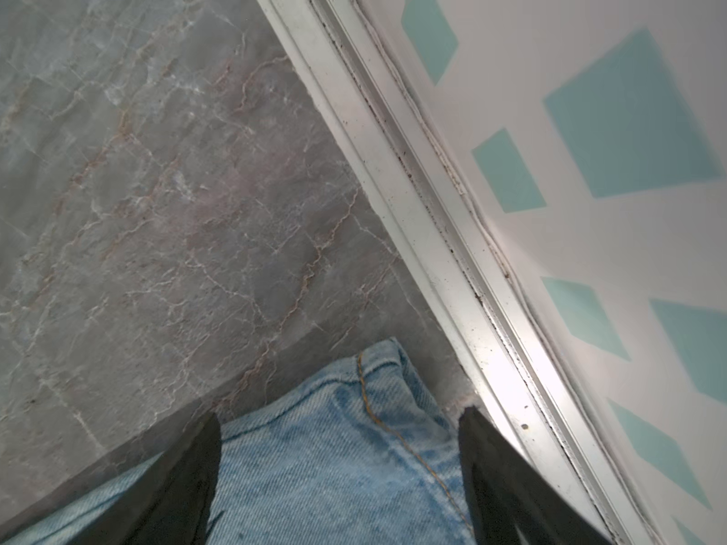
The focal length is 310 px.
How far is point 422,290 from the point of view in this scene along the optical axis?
114mm

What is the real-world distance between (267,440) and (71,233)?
0.10 meters

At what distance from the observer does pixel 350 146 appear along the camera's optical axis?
11.0 cm

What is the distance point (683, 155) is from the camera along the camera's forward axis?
0.227ft

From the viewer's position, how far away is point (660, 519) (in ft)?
0.51

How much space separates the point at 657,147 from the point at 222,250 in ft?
0.40

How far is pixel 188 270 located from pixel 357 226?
6.4cm

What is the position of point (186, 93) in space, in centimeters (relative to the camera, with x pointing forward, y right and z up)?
(10.4, -6.4, 6.0)

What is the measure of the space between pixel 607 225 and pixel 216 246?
125 mm

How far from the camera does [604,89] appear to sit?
0.247 ft

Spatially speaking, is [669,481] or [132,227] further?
[669,481]

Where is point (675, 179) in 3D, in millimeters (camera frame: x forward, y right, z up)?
(73, 68, 19)

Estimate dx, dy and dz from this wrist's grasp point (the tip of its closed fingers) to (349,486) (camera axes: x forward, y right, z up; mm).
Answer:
(18, 2, -24)

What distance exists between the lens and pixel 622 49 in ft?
0.22

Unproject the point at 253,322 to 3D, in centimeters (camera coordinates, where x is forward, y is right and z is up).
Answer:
(11.0, -4.1, -1.7)

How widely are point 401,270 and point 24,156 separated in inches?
5.64

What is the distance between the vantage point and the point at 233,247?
10.8cm

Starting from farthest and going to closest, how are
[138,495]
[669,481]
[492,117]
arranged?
[669,481] → [492,117] → [138,495]

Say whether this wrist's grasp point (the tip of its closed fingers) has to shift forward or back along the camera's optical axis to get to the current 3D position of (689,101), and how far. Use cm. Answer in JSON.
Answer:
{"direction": "back", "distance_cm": 3.2}

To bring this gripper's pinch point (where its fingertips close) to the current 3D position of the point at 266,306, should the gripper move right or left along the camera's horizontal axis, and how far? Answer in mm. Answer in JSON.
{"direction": "left", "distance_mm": 28}

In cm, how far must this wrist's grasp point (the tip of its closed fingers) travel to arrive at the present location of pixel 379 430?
2.3

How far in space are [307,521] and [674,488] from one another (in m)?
0.15

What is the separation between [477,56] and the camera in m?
0.10

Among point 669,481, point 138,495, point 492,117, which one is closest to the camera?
point 138,495

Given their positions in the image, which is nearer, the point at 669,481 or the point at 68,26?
the point at 68,26

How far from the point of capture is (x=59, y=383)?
10.5 cm

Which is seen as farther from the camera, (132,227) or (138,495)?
(132,227)
